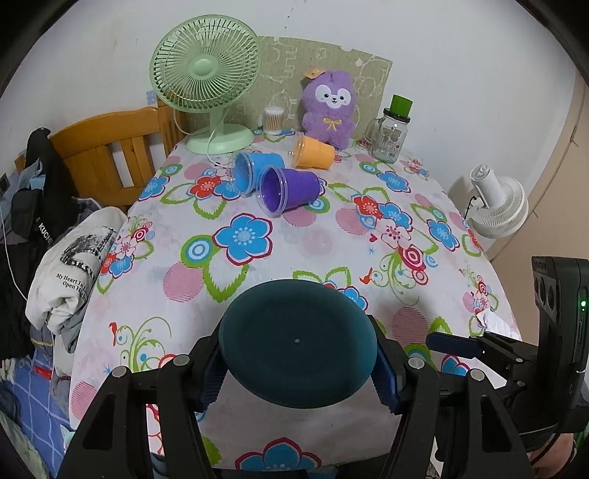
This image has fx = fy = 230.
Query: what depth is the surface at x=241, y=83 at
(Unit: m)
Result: approximately 0.332 m
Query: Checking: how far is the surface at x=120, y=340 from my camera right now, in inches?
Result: approximately 7.6 in
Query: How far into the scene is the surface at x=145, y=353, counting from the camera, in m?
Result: approximately 0.192 m
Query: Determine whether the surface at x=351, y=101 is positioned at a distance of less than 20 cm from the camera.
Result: no
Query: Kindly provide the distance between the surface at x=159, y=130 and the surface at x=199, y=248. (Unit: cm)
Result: approximately 48.0 cm
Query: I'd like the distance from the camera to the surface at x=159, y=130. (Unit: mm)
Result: approximately 490 mm
